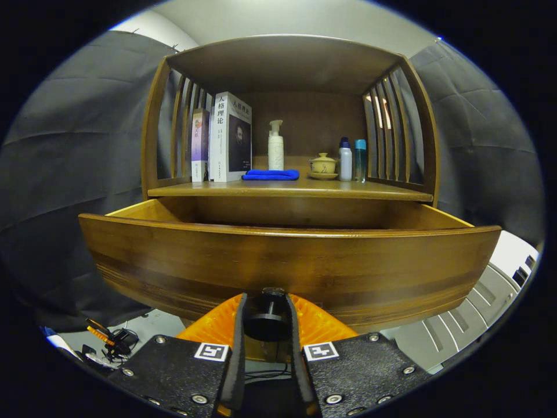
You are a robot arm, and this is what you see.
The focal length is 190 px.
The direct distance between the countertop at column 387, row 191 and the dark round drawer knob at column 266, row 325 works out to 28.3 centimeters.
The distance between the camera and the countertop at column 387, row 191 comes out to 27.7 centimeters.
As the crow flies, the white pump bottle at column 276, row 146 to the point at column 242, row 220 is 25.2 centimeters.
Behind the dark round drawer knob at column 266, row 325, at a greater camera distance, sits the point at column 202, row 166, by 36.4 centimeters.
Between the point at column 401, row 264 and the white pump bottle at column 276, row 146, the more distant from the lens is the white pump bottle at column 276, row 146.
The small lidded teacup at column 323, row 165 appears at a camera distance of 48.6 centimeters.
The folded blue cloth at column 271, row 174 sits 47.6 centimeters from the camera.
